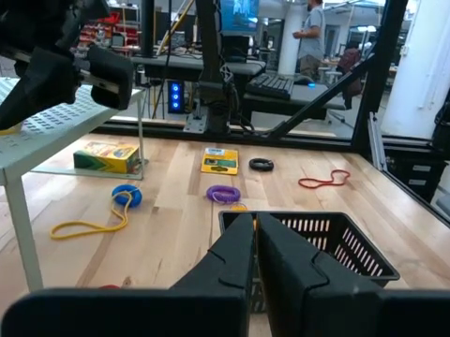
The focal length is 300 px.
If someone accidentally deleted half the image and the part of the basket at <330, 230> survived, which half went, right or left?
left
Going by the picture, should the basket at <330, 230> be shifted left or right to make it less off-centre?
left
